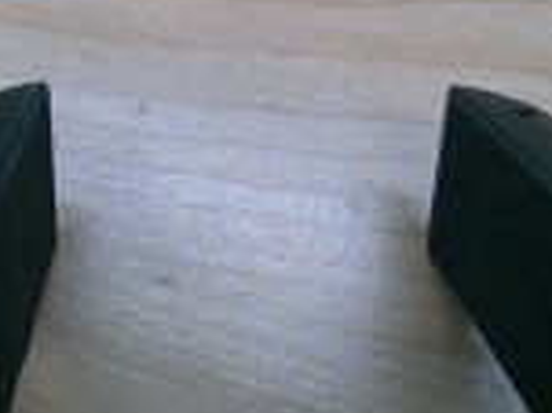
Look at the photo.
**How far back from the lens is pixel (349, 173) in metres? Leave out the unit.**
0.114

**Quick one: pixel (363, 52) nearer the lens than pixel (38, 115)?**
no

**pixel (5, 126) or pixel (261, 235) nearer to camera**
pixel (5, 126)

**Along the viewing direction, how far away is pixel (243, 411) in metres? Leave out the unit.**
0.099

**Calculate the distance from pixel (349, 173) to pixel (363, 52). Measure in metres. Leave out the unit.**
0.021

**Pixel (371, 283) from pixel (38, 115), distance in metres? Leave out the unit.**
0.049

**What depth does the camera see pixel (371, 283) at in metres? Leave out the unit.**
0.108

